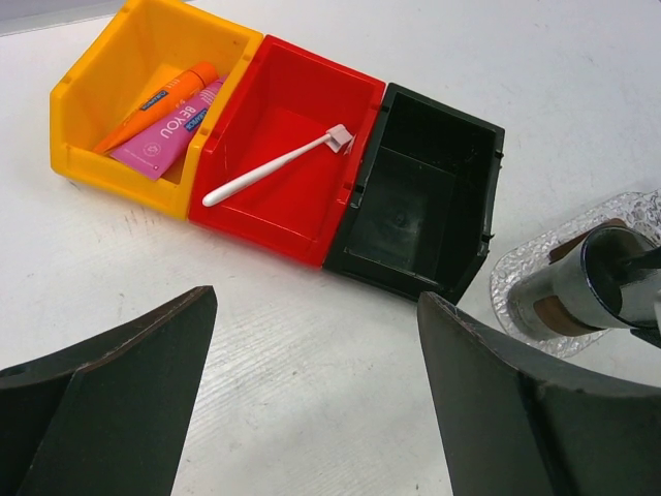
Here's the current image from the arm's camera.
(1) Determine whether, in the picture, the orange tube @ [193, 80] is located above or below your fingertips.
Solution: above
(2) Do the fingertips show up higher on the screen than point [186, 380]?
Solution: yes
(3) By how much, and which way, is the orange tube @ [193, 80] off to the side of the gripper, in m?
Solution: 0.131 metres left
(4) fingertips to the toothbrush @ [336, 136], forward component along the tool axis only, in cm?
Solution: 27.6 centimetres
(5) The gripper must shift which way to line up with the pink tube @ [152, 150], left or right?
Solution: left
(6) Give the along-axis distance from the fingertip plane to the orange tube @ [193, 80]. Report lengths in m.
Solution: 0.296 metres
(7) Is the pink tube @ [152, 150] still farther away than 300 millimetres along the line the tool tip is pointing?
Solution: no
